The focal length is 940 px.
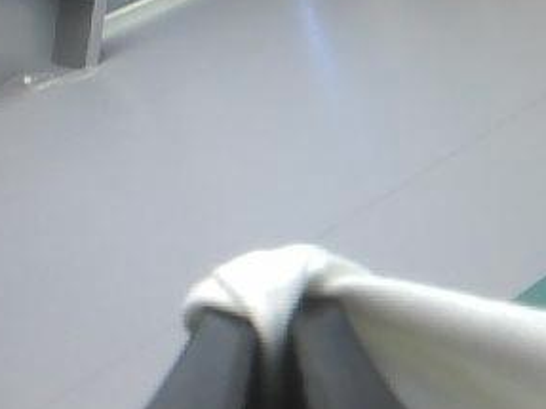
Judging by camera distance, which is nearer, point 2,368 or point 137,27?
point 2,368

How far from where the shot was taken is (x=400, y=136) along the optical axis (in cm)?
346.3

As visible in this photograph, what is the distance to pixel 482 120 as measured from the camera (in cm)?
338.2

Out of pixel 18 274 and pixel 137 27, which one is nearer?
pixel 18 274

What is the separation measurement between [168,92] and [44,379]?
7.032 feet

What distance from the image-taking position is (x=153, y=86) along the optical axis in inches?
189.02

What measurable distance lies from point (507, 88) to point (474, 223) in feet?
3.140

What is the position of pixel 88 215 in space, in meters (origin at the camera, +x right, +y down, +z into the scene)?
(-0.712, 0.042, 3.650)

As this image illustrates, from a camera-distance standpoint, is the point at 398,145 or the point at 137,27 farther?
the point at 137,27

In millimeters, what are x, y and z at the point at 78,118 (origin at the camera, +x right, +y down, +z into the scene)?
(-969, -428, 4671)

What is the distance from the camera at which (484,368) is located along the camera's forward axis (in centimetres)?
13.0

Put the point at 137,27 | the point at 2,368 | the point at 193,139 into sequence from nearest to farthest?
the point at 2,368 → the point at 193,139 → the point at 137,27

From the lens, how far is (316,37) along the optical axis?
4.752m

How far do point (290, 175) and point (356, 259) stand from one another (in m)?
0.693

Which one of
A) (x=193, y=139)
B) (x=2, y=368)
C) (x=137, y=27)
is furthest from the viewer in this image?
(x=137, y=27)

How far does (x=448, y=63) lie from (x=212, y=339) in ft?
12.931

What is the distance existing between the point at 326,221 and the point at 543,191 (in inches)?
26.78

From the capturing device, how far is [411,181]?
3.137m

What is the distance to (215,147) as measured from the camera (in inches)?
152.36

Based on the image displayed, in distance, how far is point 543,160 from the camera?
3.019 m

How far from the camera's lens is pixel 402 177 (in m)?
3.181

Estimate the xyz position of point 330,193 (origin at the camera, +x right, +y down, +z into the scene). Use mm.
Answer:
(195, -40, 3225)

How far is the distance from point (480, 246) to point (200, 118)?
5.998 ft
